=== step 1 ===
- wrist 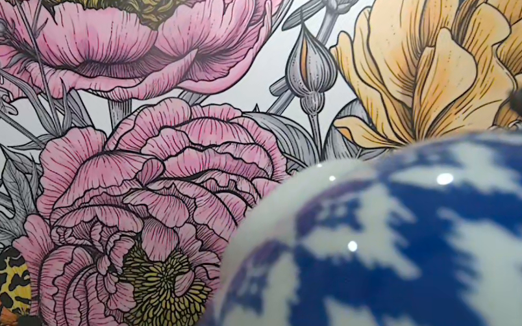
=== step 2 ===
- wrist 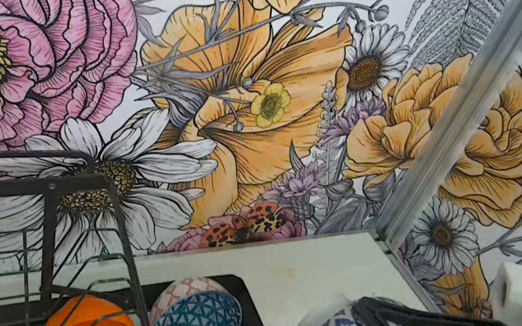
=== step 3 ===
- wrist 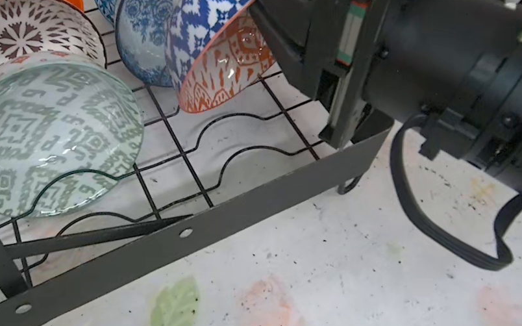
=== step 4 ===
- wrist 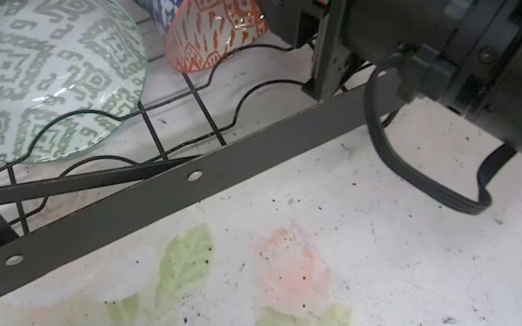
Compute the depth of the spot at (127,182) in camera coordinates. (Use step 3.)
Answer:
About 32.4 cm
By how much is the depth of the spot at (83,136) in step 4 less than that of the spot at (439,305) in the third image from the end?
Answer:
57.1 cm
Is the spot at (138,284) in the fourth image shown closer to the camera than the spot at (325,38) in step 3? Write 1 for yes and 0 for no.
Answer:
0
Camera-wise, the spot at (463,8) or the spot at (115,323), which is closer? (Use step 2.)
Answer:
The spot at (115,323)
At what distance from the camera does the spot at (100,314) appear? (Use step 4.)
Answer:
About 24.5 cm
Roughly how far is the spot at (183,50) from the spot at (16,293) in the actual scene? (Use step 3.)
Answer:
About 15.1 cm
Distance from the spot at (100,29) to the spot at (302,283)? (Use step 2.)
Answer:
About 47.8 cm
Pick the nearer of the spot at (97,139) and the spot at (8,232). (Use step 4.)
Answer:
The spot at (8,232)
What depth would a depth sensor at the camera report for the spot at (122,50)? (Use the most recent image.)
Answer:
About 25.5 cm
